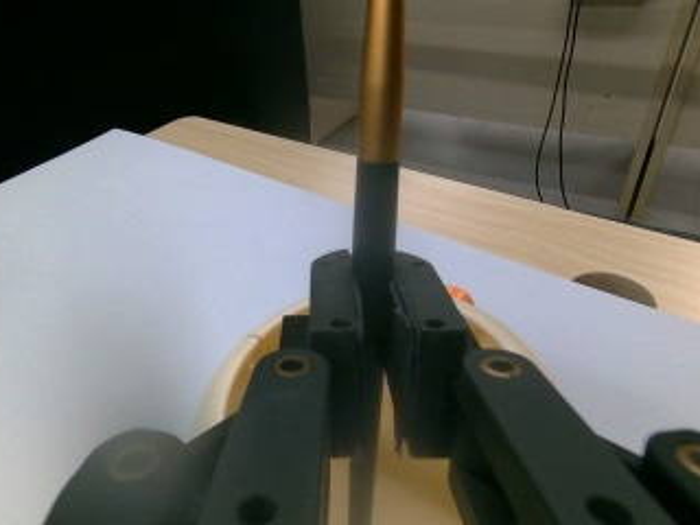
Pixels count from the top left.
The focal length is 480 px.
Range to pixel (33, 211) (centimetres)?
42.2 centimetres
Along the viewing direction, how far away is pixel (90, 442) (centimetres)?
23.1 centimetres
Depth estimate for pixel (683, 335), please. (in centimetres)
25.1 centimetres
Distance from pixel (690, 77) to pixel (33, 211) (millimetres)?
1330 millimetres
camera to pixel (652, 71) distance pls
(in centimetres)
114.8 centimetres
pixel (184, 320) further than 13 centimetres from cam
Yes
